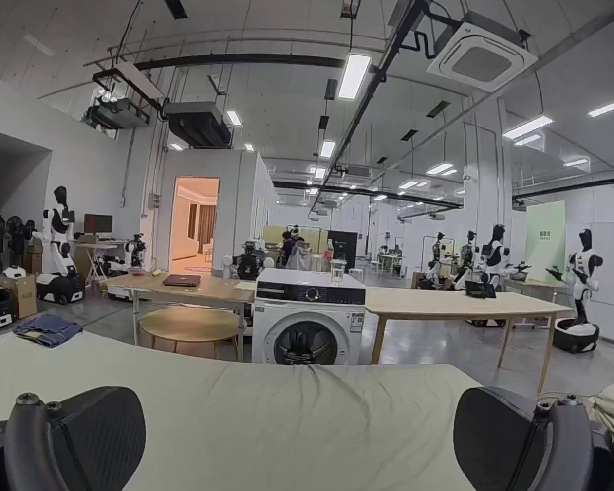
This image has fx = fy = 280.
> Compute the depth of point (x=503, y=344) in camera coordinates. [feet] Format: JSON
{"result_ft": 7.0}
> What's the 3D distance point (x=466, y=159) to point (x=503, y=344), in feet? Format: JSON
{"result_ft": 18.2}
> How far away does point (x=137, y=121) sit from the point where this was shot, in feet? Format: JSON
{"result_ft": 16.0}
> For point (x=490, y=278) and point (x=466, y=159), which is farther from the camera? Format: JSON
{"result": "point (x=466, y=159)"}
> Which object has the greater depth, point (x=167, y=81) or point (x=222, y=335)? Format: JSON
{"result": "point (x=167, y=81)"}
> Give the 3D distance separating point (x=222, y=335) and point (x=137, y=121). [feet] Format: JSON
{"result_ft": 18.3}
